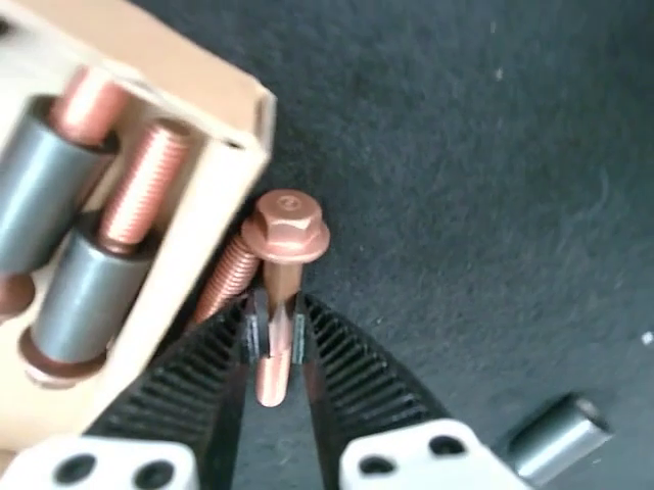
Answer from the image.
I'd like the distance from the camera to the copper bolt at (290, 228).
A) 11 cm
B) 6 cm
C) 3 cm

A)

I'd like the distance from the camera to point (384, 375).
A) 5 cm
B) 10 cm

B)

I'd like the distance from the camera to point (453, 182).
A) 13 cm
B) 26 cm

A)

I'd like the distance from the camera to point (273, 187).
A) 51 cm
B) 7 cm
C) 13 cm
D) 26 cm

C)

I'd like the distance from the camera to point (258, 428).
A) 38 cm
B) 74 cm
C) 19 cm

C)

